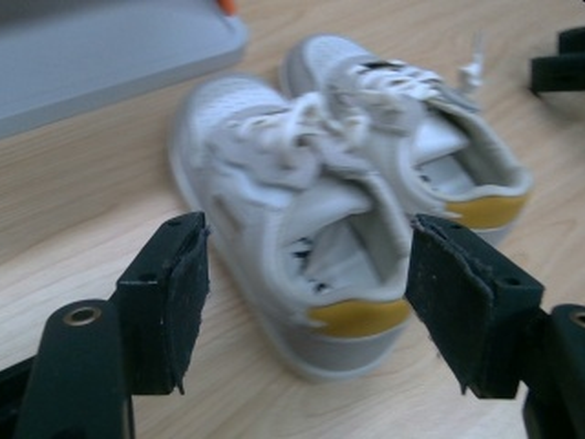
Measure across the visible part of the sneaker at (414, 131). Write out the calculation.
True size ≈ 14.4 cm
Endpoints: (316, 34), (510, 226)
Size in the image = √((510 − 316)² + (226 − 34)²) = 273 px
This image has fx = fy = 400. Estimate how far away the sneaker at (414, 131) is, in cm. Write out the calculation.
Distance from the camera = focal length × true size / size in the image = 400 × 14.4 / 273 = 21.1 cm
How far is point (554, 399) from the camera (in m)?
0.062
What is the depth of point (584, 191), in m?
0.258
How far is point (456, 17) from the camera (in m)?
0.329
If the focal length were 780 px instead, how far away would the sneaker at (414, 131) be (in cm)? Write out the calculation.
Distance from the camera = focal length × true size / size in the image = 780 × 14.4 / 273 = 41.1 cm
